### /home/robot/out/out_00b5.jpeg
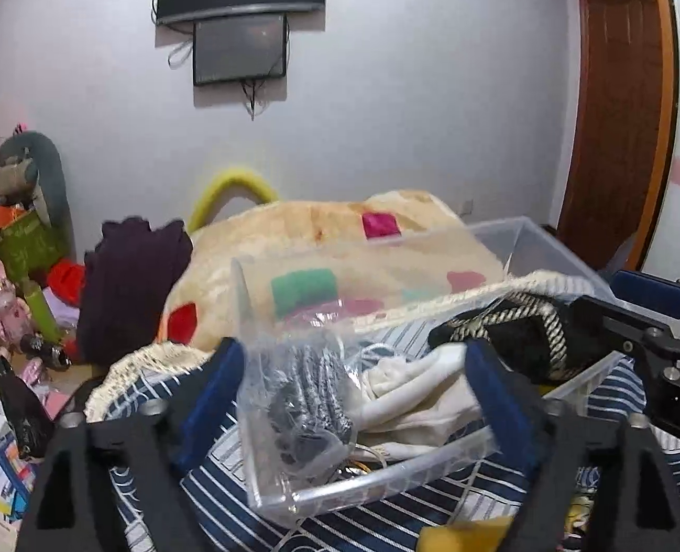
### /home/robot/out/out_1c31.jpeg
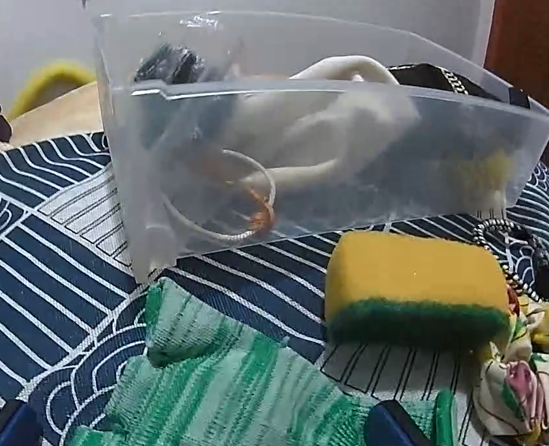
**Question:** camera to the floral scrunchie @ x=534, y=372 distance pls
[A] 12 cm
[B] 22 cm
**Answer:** A

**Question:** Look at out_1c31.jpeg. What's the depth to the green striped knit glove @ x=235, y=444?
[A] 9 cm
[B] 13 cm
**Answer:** A

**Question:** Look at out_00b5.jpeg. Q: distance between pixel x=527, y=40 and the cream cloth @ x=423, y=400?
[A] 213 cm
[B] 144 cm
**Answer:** A

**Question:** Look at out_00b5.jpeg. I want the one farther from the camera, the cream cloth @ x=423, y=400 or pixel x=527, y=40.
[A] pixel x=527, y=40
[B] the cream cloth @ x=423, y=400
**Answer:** A

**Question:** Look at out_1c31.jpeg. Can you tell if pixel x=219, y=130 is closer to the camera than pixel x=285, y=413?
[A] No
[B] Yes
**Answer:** A

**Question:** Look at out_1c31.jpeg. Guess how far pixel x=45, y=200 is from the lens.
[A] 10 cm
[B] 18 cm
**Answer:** B

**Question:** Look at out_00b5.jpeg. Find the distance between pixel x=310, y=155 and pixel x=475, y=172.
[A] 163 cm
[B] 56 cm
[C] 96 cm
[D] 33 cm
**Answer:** C

